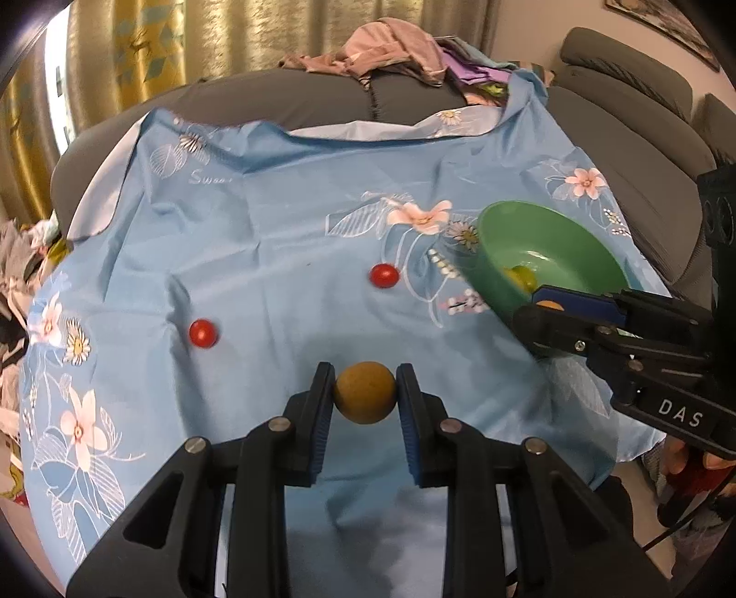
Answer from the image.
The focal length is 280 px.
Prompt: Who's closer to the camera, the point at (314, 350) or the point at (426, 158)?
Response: The point at (314, 350)

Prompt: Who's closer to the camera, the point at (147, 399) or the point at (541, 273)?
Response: The point at (147, 399)

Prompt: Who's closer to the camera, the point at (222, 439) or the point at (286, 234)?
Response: The point at (222, 439)

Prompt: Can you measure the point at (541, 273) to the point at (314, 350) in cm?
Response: ~29.8cm

